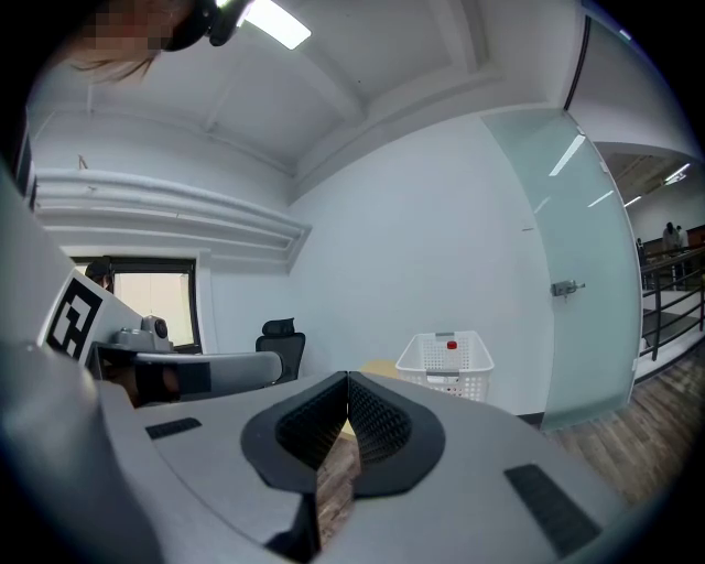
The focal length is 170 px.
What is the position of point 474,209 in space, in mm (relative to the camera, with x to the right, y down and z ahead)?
(853, -547, 933)

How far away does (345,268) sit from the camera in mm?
1523

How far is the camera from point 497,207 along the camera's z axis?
84.2cm

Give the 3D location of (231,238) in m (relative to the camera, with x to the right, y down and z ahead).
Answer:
(-1.216, -0.520, 1.464)

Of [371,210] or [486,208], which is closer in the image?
[486,208]

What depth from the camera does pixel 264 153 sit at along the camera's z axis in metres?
1.74

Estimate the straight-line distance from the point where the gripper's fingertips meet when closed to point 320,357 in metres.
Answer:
1.80

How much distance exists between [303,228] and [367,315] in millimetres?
1146

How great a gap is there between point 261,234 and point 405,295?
164.0 centimetres

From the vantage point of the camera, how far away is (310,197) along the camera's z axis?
1.77 metres

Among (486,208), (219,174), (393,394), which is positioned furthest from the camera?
(219,174)

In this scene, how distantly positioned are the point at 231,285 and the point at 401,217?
1.65 meters

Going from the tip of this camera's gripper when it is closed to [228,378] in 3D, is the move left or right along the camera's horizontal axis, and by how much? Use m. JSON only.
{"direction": "left", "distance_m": 0.077}

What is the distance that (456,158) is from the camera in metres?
0.95

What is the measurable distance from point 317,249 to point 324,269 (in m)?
0.24

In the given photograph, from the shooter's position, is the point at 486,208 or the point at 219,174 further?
the point at 219,174

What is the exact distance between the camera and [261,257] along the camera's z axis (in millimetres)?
1731

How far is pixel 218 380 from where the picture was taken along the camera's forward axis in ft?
0.28

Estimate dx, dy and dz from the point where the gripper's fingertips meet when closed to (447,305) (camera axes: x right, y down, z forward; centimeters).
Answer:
(68.5, 6.3, 95.8)

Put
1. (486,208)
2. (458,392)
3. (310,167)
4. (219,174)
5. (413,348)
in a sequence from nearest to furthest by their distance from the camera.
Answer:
(458,392), (413,348), (486,208), (219,174), (310,167)

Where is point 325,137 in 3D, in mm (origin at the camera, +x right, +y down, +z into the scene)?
(-333, -2032, 1763)

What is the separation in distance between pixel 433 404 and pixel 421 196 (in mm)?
1402

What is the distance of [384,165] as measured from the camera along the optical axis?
1269mm

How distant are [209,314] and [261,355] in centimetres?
159.7

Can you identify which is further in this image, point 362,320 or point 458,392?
point 362,320

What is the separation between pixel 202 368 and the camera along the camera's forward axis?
0.08 metres

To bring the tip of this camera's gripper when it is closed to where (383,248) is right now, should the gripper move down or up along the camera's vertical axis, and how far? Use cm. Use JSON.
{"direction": "up", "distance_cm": 38.2}
